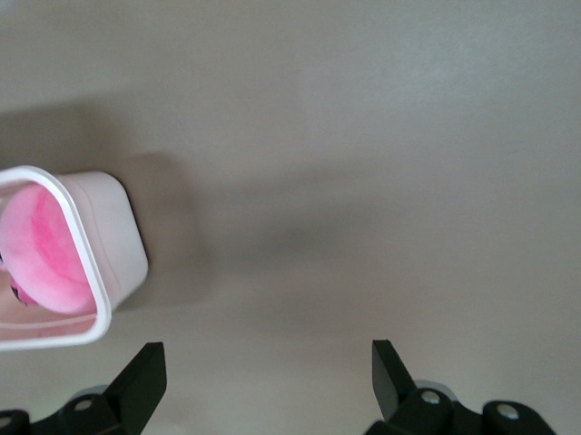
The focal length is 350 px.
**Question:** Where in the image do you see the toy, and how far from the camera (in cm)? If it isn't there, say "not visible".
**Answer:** [40, 249], 43.7 cm

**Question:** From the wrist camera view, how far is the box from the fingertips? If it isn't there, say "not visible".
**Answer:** 38.5 cm.

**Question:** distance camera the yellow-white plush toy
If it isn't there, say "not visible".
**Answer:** not visible

